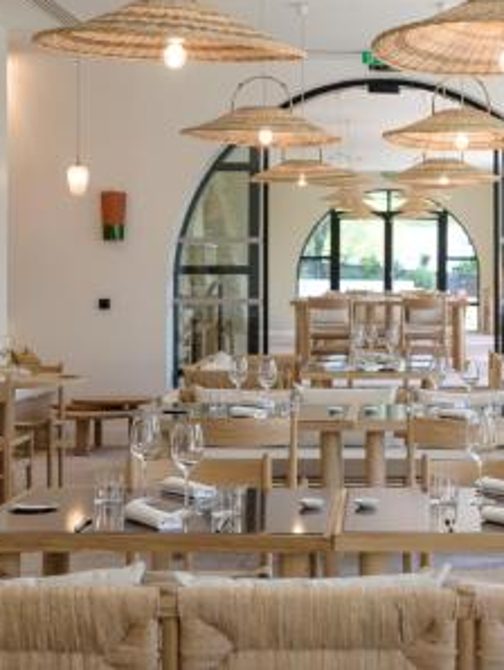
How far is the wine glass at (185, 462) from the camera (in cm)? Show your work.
Opposite edges: (185, 419), (185, 506)
Real size ≈ 26.9 cm
Size in the image = 506 − 419 = 87 px
Focal length ≈ 1310 px
Depth = focal length × real size / size in the image = 1310 × 26.9 / 87 = 405.0 cm
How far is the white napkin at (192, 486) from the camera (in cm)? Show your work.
Opposite edges: (159, 482), (216, 494)
Real size ≈ 18.2 cm
Size in the image = √((216 − 159)² + (494 − 482)²) = 58 px
Depth = focal length × real size / size in the image = 1310 × 18.2 / 58 = 411.1 cm
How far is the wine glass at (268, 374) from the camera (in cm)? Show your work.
Opposite edges: (267, 354), (267, 394)
Real size ≈ 23.6 cm
Size in the image = 394 − 354 = 40 px
Depth = focal length × real size / size in the image = 1310 × 23.6 / 40 = 772.9 cm
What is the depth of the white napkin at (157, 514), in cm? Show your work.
Opposite edges: (123, 507), (184, 524)
Real size ≈ 18.0 cm
Size in the image = √((184 − 123)² + (524 − 507)²) = 63 px
Depth = focal length × real size / size in the image = 1310 × 18.0 / 63 = 374.3 cm
